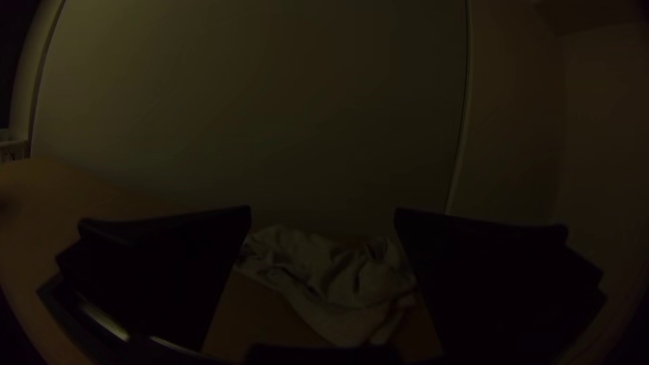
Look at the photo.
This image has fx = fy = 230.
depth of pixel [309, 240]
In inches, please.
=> 16.5 inches.
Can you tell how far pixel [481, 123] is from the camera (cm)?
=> 62.7 centimetres.
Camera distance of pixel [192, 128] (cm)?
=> 52.2 centimetres.
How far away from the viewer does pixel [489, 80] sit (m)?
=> 0.621 metres.
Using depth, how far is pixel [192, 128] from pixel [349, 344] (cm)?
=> 56.4 centimetres.
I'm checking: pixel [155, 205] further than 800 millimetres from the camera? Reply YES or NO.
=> NO.
